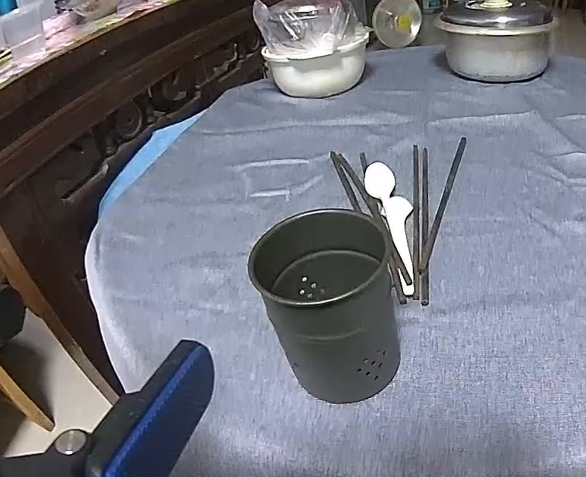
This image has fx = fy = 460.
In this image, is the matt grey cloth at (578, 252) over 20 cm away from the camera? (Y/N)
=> Y
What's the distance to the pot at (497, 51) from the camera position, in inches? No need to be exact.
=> Depth: 24 in.
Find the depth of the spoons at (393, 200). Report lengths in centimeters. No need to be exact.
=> Estimated at 45 cm.
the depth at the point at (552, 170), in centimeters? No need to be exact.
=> The camera is 43 cm from the point at (552, 170).
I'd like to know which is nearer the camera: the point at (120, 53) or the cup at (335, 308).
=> Going with the cup at (335, 308).
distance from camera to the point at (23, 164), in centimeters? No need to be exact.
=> The depth is 50 cm.
